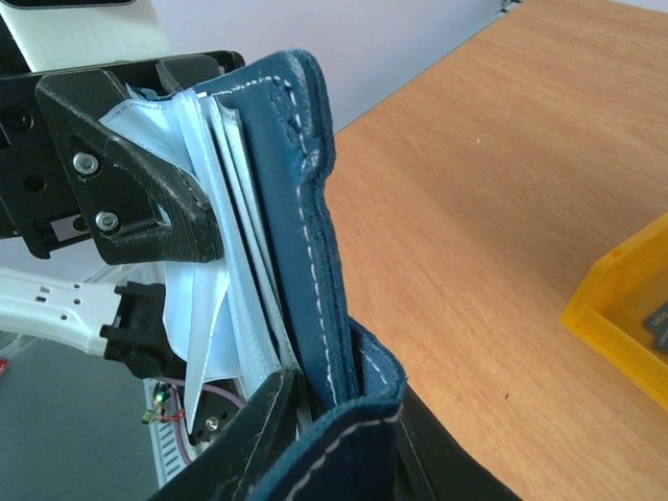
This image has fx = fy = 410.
Compared with the spot at pixel (151,396), is the spot at pixel (487,467) closer to the camera?
(A) No (B) Yes
Answer: B
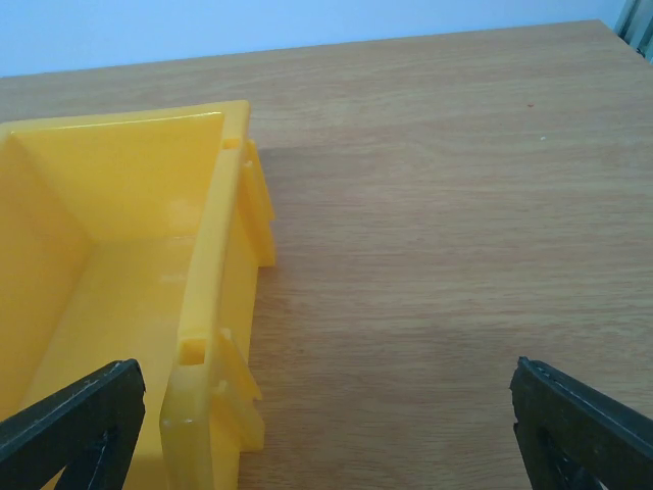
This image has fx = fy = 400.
Compared with the spot at pixel (474,263), is the spot at pixel (397,128) closer to the camera?
(A) No (B) Yes
Answer: A
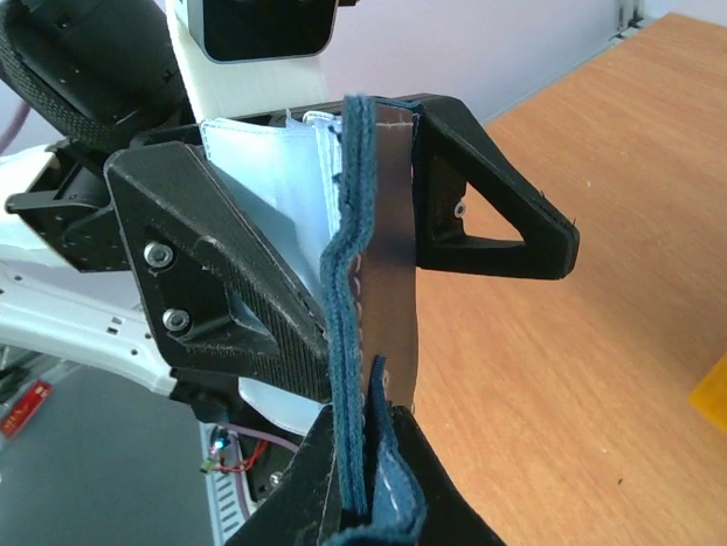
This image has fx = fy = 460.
Compared with the spot at pixel (512,80), is the spot at pixel (217,520) closer to the camera?
(A) No (B) Yes
Answer: B
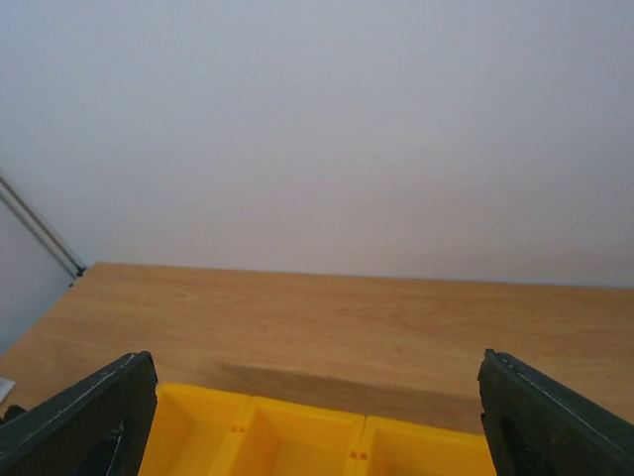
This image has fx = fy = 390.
Compared with the spot at pixel (131,322), is the spot at pixel (51,265) closer to the camera?
(A) Yes (B) No
Answer: B
